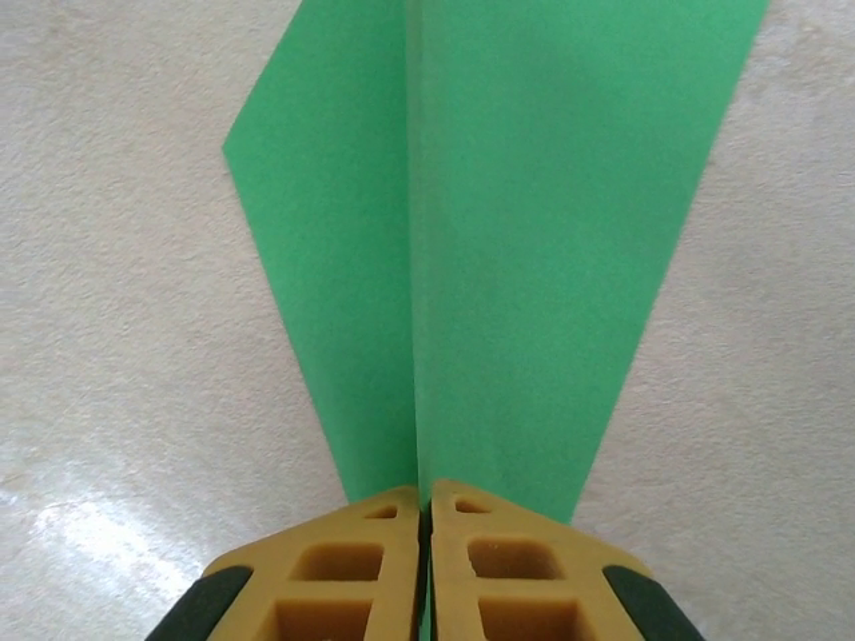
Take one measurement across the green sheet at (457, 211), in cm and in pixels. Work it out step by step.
Real size ≈ 9.8 cm
Endpoints: (233, 127), (657, 287)
Size in pixels = sqrt((657 - 233)^2 + (287 - 127)^2) = 453 px
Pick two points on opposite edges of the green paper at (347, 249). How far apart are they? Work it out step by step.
Real size ≈ 3.1 cm
Endpoints: (259, 252), (408, 248)
Size in pixels = sqrt((408 - 259)^2 + (252 - 248)^2) = 149 px
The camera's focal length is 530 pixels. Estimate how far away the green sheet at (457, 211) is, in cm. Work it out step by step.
Depth = focal length * real size / size in pixels = 530 * 9.8 / 453 = 11.5 cm
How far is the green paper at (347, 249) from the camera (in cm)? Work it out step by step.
Depth = focal length * real size / size in pixels = 530 * 3.1 / 149 = 11.0 cm
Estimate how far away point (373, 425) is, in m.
0.107
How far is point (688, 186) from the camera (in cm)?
11.5
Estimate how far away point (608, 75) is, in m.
0.116
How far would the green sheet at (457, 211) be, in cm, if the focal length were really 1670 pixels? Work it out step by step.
Depth = focal length * real size / size in pixels = 1670 * 9.8 / 453 = 36.1 cm
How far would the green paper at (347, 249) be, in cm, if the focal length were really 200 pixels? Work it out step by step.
Depth = focal length * real size / size in pixels = 200 * 3.1 / 149 = 4.2 cm
